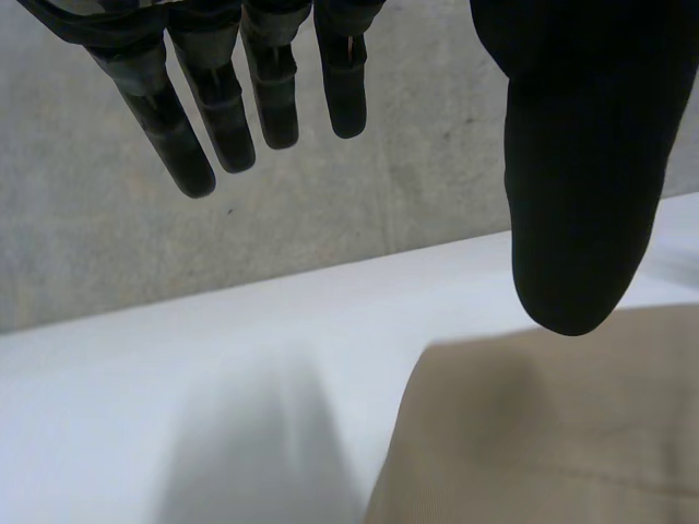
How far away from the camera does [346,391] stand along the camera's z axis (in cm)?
29.2

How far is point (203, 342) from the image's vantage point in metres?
0.399

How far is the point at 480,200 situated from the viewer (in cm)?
63.1

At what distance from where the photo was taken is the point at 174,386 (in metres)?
0.320

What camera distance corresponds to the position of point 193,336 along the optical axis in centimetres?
41.4

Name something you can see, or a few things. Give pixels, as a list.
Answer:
- shorts (546,426)

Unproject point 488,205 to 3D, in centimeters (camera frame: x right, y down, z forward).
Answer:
(20.5, -8.9, 63.6)

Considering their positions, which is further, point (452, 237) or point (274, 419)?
point (452, 237)

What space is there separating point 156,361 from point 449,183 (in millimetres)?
443

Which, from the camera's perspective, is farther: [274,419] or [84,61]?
[84,61]

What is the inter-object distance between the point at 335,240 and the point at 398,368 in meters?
0.307

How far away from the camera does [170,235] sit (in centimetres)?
54.4

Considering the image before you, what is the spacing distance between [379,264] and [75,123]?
15.82 inches

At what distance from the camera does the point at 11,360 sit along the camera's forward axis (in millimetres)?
428

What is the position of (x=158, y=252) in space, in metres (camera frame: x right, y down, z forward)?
(-0.244, -0.017, 0.545)

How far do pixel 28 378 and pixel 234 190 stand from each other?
0.295 metres

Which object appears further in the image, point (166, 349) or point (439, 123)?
point (439, 123)

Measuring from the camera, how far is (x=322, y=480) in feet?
0.713
